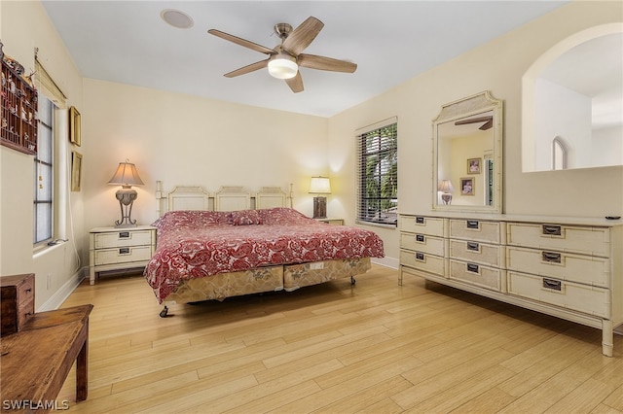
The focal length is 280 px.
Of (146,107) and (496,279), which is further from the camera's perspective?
(146,107)

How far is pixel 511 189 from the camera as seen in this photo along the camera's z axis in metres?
2.78

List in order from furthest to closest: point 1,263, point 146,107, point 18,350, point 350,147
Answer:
point 350,147 → point 146,107 → point 1,263 → point 18,350

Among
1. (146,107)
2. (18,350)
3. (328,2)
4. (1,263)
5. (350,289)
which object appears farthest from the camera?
(146,107)

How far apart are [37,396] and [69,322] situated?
23.4 inches

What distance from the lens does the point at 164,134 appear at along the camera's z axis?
4309mm

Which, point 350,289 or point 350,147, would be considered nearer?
point 350,289

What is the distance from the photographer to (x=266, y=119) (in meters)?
5.07

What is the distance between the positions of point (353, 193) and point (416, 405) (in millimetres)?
3864

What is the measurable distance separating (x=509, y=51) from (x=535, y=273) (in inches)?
85.5

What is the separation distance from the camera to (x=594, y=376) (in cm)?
163

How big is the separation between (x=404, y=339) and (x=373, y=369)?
482 millimetres

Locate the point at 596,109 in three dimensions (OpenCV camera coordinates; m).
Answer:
(2.90, -1.00, 2.86)

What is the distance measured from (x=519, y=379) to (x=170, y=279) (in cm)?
243

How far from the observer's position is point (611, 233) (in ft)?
6.06

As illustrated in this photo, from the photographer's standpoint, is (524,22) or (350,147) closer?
(524,22)

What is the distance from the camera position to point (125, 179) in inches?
148

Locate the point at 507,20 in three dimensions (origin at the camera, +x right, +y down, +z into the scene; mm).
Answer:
(1835, -1744, 2625)

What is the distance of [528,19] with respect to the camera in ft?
8.54

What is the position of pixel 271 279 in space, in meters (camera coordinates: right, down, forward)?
(-0.39, 0.70, 2.72)

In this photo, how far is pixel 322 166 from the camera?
566 cm

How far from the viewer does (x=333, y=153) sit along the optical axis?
5582 millimetres

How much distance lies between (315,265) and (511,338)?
1.71 metres
